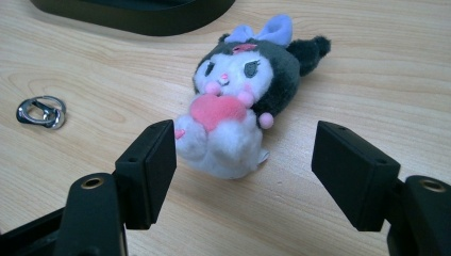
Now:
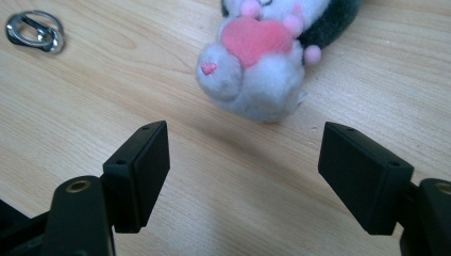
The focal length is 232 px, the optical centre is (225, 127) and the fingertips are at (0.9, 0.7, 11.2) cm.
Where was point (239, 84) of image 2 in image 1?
[205, 145]
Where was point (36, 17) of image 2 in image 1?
[45, 101]
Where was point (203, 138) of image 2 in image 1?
[181, 197]
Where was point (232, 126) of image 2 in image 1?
[207, 185]
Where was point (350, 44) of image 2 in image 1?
[302, 111]
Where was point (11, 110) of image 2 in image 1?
[4, 180]
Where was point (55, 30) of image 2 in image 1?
[59, 110]
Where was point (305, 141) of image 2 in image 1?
[273, 195]
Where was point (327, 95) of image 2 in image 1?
[288, 153]
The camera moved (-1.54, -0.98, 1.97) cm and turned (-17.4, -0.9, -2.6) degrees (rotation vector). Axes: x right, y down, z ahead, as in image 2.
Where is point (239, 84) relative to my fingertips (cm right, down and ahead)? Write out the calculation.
Match in image 1: (205, 145)
Lens distortion: small
Corrected for the turn = (205, 145) rotated by (17.4, 0.9, 2.6) degrees = (209, 73)
Parallax in x = 209 - 239 = -30 px
Pixels from centre = 209 - 225 = -16 px
Depth = (focal length × move right - pixels from centre × move ahead) / parallax = (232 × (-1.54) - (-16) × 1.97) / (-30) = (-357.28 - (-31.52)) / (-30) = -325.76 / (-30) = 10.9 cm
Right of the camera = (x - centre x) × depth / focal length = (239 - 225) × 10.9 / 232 = 0.7 cm
Down from the camera = (y - centre y) × depth / focal length = (84 - 127) × 10.9 / 232 = -2.0 cm
From the fingertips = (right, down, depth) - fingertips = (0.7, -2.0, 10.9) - (0.9, 0.7, 11.2) = (-0.2, -2.7, -0.3) cm
Between the fingers? no
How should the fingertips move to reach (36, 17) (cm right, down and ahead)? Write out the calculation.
Match in image 1: (45, 101)
Lens distortion: small
Corrected for the turn = (45, 101) rotated by (17.4, 0.9, 2.6) degrees = (38, 16)
Parallax in x = 38 - 36 = 2 px, too small to triangulate
Estimated depth ≈ 18.1 cm
Right of the camera = (x - centre x) × depth / focal length = (36 - 225) × 18.1 / 232 = -14.7 cm
Down from the camera = (y - centre y) × depth / focal length = (17 - 127) × 18.1 / 232 = -8.6 cm
From the fingertips = (right, down, depth) - fingertips = (-14.7, -8.6, 18.1) - (0.9, 0.7, 11.2) = (-15.6, -9.3, 6.9) cm
Between the fingers? no
